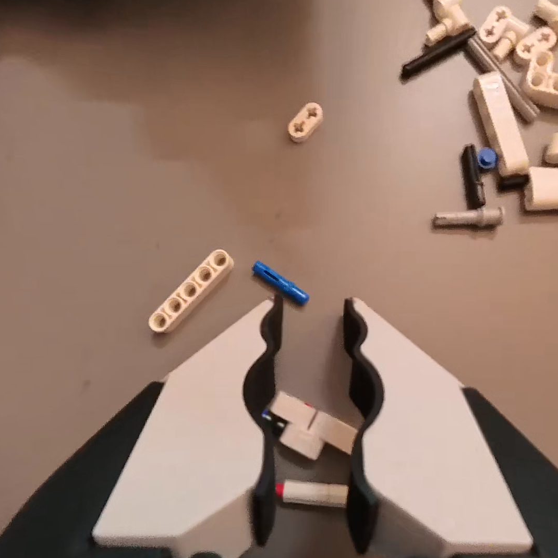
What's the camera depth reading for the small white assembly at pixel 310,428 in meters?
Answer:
0.144 meters
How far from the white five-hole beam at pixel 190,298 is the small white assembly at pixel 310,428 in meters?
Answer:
0.065 meters
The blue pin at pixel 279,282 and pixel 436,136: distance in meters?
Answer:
0.083 meters
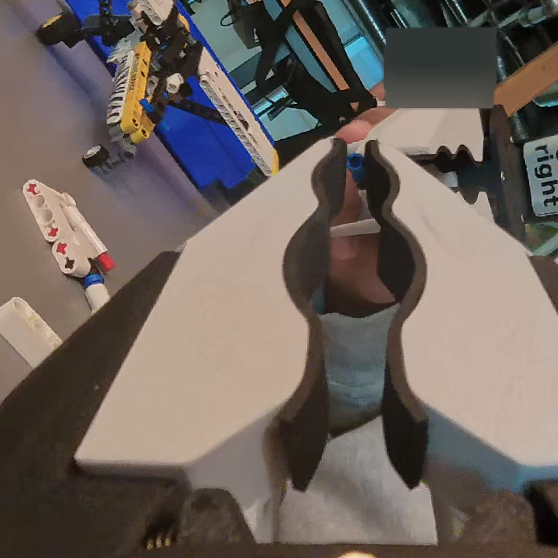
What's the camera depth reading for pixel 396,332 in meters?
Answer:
0.084 meters
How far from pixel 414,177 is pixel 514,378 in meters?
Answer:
0.052 meters
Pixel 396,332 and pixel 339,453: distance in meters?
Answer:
0.238 meters
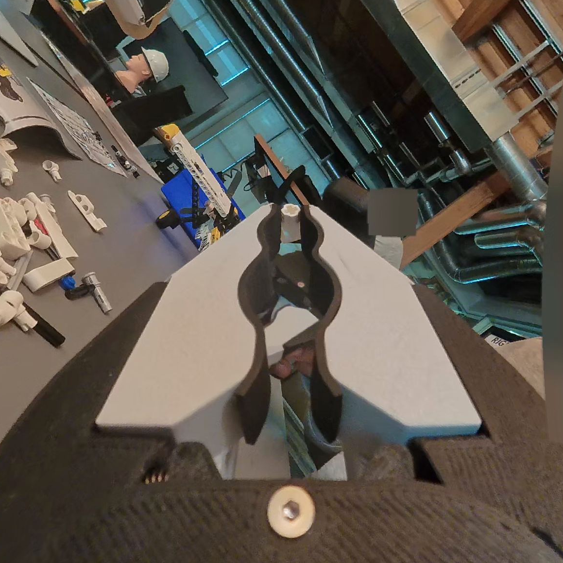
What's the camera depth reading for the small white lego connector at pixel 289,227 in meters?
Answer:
0.134 meters
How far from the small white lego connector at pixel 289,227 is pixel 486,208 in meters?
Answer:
3.968 meters
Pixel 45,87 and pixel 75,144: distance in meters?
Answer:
0.111 meters
